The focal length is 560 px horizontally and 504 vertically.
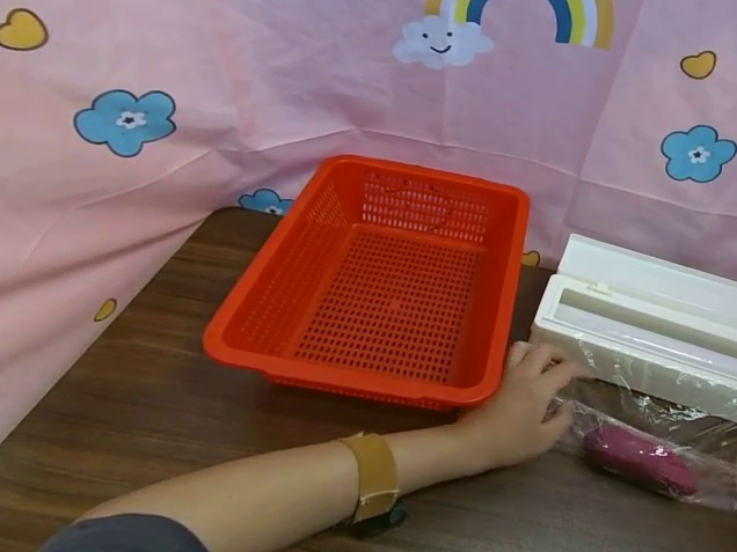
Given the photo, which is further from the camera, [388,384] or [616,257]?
[616,257]

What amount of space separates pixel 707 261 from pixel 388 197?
444 millimetres

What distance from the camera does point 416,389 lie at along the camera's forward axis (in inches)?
20.14

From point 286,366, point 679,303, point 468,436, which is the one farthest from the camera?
point 679,303

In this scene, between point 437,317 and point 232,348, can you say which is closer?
point 232,348

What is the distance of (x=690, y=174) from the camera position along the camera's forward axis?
57.0 centimetres

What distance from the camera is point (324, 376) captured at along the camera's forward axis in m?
0.512

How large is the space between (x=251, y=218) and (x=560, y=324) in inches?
18.59

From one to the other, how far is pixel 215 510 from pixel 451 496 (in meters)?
0.237

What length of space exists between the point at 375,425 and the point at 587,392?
22.2 centimetres

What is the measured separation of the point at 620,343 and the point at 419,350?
0.227m

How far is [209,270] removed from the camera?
764 millimetres

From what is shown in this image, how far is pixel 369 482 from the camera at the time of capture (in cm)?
43.6

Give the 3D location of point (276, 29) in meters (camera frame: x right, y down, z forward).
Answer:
(-0.088, -0.270, 0.577)

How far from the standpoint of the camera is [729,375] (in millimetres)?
524

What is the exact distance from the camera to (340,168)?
2.402 ft

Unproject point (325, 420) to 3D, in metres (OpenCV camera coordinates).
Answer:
(-0.039, 0.158, 0.592)

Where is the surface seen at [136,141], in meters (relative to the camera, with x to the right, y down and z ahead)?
(-0.214, -0.145, 0.605)

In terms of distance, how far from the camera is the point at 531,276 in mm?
757

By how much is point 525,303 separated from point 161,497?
0.514 m

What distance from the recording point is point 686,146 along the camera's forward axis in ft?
1.795

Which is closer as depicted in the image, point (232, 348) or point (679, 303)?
point (232, 348)

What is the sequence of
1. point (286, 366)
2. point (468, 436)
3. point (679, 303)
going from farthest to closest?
1. point (679, 303)
2. point (286, 366)
3. point (468, 436)
